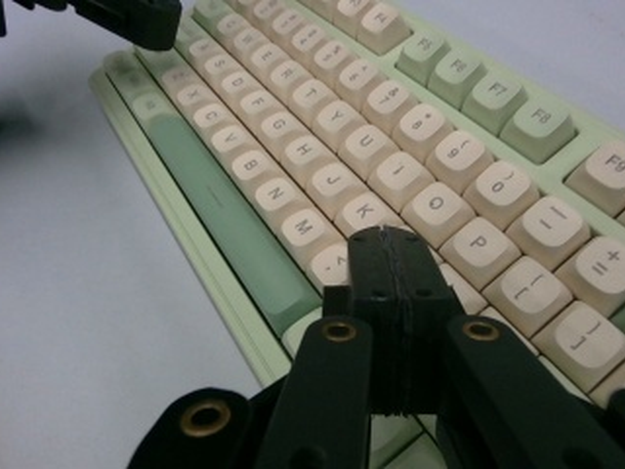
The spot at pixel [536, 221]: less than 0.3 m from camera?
Yes.

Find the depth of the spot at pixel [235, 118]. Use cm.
18.8 cm.

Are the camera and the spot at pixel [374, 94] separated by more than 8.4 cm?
Yes.

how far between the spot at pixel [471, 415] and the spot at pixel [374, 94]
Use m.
Approximately 0.133 m.

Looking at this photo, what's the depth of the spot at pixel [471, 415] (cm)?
Its depth is about 5.6 cm.

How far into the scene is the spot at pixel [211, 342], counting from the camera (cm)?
Around 16.3 cm.

